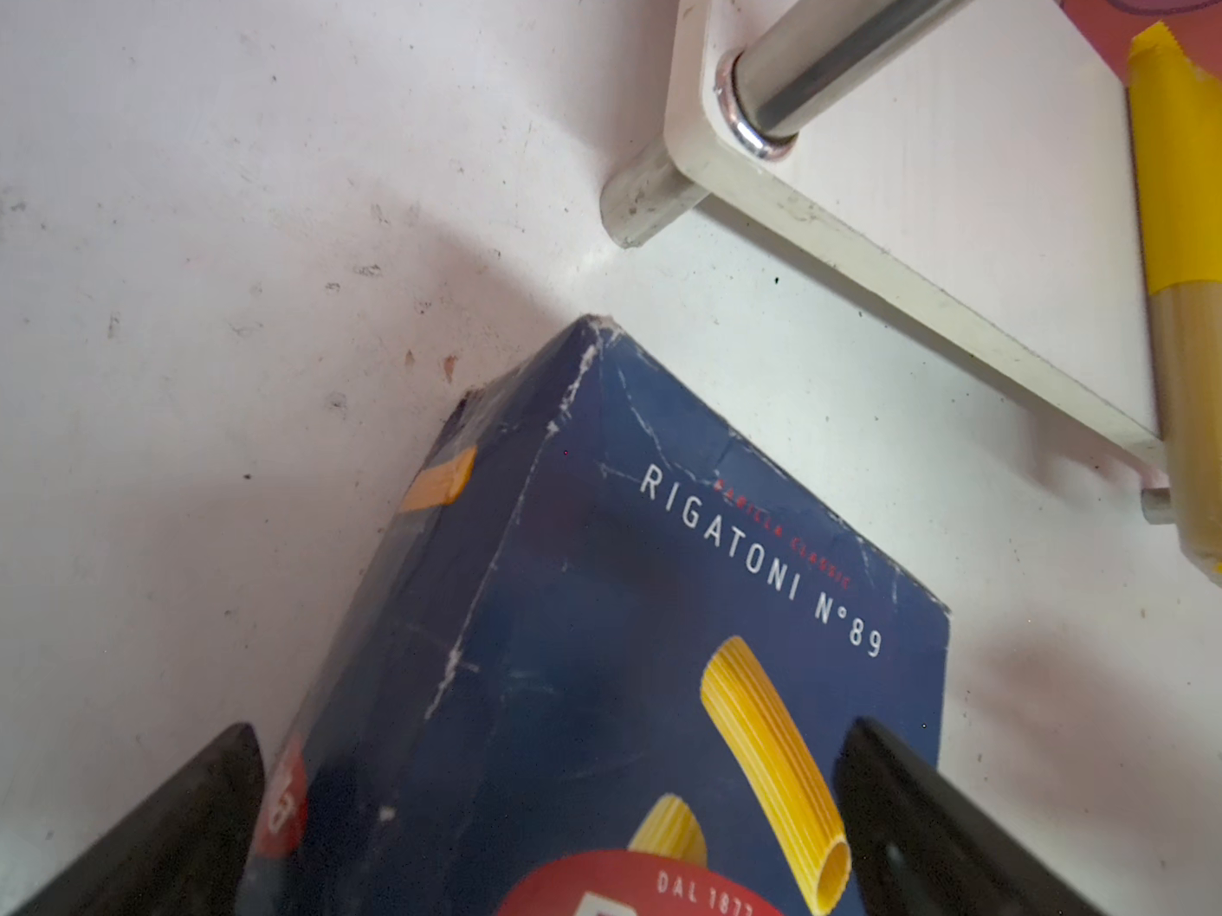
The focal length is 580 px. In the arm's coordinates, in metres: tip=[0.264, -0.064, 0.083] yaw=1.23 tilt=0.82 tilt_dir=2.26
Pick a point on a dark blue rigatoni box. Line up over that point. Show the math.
Dark blue rigatoni box: at (548, 782)
Going straight down, the gripper lands at: (522, 752)
Error right in the picture ≈ 0.005 m
Error up in the picture ≈ -0.005 m
Picture right, in the arm's axes = (cos(yaw), sin(yaw)) = (cos(1.23), sin(1.23)) = (0.334, 0.942)
Picture up, in the arm's axes = (-sin(yaw), cos(yaw)) = (-0.942, 0.334)
Move = error right * picture right + error up * picture up = 0.005 * (0.334, 0.942) + (-0.005) * (-0.942, 0.334) = (0.006, 0.003) m
Goal = tip + move = (0.264, -0.064) + (0.006, 0.003) = (0.270, -0.061) m
Distance to move = sqrt(0.006^2 + 0.003^2) = 0.007 m
Lined up before the move (within 0.02 m)? 0.007 < 0.02, so yes
